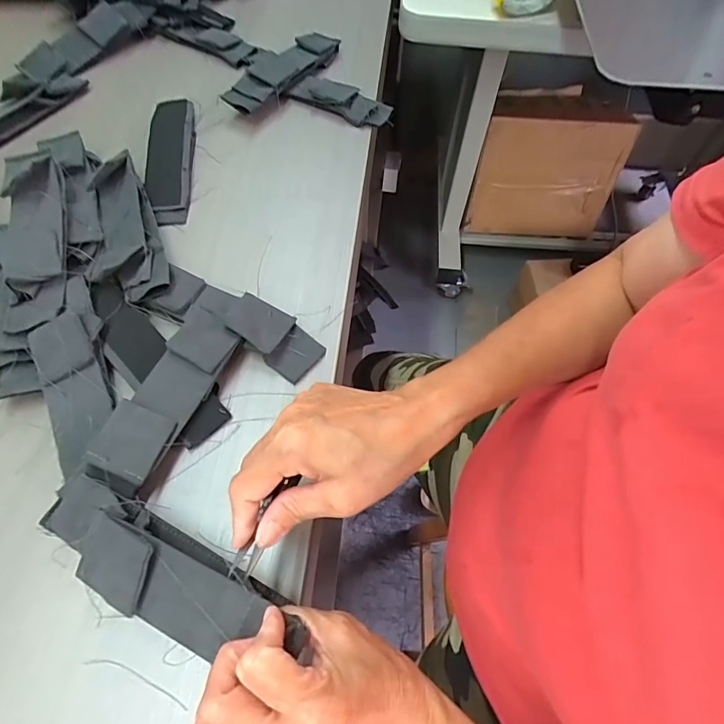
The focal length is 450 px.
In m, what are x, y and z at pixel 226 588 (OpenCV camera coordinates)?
(-0.079, 0.131, 0.261)

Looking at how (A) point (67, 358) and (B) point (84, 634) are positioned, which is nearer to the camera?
(B) point (84, 634)

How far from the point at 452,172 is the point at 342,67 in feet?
1.795

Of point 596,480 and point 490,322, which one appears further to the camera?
point 490,322

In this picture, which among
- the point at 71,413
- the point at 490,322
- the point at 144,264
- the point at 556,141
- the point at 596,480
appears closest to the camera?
the point at 596,480

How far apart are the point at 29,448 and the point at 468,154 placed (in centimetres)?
104.1

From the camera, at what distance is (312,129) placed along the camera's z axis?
0.545m

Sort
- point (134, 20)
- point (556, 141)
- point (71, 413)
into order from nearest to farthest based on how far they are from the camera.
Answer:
point (71, 413)
point (134, 20)
point (556, 141)

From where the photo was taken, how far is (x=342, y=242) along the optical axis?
460 mm

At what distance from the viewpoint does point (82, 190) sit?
462 mm

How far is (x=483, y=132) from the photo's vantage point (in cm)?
100.5

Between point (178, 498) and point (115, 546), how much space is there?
0.076 metres

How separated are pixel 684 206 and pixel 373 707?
0.317 m

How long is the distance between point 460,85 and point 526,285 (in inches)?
19.66

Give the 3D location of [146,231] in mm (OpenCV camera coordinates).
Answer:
(-208, -126, 434)

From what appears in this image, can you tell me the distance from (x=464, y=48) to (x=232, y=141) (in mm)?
430

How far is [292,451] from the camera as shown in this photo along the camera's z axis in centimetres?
23.8

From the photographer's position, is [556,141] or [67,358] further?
[556,141]

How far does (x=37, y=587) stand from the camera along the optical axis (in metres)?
0.324

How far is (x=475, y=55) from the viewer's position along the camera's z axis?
729mm

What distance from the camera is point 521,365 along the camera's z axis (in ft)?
0.950

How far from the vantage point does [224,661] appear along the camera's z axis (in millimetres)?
223

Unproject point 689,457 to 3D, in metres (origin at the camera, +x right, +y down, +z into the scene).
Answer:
(0.142, 0.041, 0.195)
